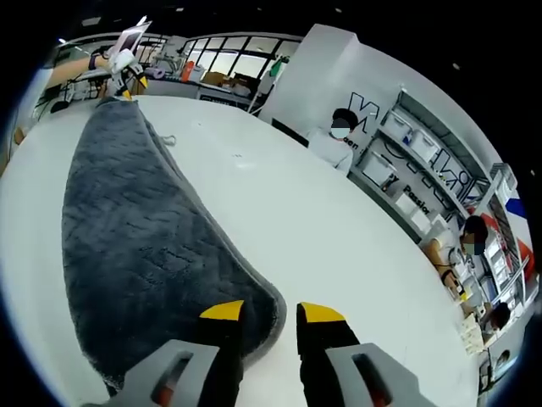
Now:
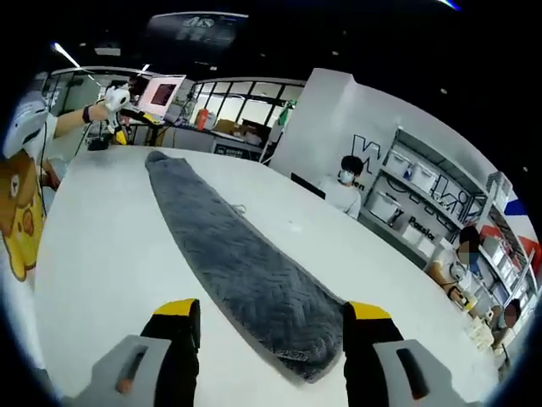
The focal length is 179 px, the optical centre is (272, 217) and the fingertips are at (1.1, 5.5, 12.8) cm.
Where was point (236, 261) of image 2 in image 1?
[104, 196]
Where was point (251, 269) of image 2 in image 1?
[119, 208]
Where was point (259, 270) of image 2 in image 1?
[129, 211]
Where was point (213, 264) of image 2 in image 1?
[76, 201]
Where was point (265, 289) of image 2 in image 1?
[119, 240]
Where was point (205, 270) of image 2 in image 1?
[66, 210]
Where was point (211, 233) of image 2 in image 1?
[104, 166]
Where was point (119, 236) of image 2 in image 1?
out of view
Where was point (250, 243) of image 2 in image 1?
[145, 175]
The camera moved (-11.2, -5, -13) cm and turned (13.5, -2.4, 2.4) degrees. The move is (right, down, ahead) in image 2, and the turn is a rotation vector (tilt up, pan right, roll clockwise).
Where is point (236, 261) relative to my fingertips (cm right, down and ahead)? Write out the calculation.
Same point in image 1: (104, 196)
Lens distortion: too large to triangulate
Depth: about 26.3 cm
Right of the camera: about -5.5 cm
Down from the camera: about 6.7 cm
Offset = (right, down, depth) - fingertips = (-5.5, 6.7, 26.3) - (1.1, 5.5, 12.8) = (-6.6, 1.2, 13.5) cm
Between the fingers? no
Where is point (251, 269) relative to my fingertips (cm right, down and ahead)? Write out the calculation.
Same point in image 1: (119, 208)
Lens distortion: too large to triangulate
Depth: about 26.1 cm
Right of the camera: about -3.3 cm
Down from the camera: about 7.8 cm
Offset = (right, down, depth) - fingertips = (-3.3, 7.8, 26.1) - (1.1, 5.5, 12.8) = (-4.4, 2.3, 13.3) cm
Between the fingers? no
